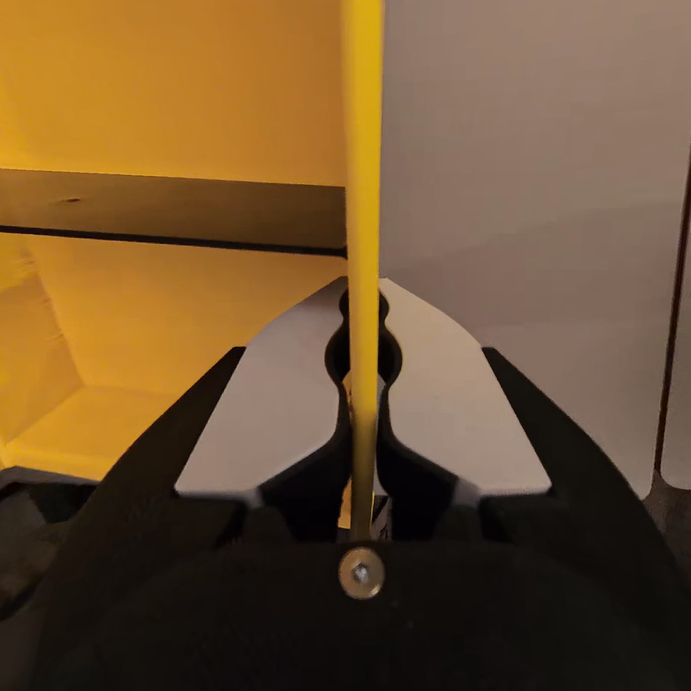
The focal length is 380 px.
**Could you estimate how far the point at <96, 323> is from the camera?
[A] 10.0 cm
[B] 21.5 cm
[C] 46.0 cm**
B

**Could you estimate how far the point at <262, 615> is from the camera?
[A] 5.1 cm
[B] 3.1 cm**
A

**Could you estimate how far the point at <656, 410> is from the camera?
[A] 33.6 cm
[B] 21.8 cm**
A

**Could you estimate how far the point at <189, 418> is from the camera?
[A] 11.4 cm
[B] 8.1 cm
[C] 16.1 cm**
B

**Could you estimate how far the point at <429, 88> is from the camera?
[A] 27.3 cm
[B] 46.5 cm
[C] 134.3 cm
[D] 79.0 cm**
A

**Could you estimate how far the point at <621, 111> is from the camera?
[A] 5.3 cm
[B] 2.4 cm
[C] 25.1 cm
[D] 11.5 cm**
C

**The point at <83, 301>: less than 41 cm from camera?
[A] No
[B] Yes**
B

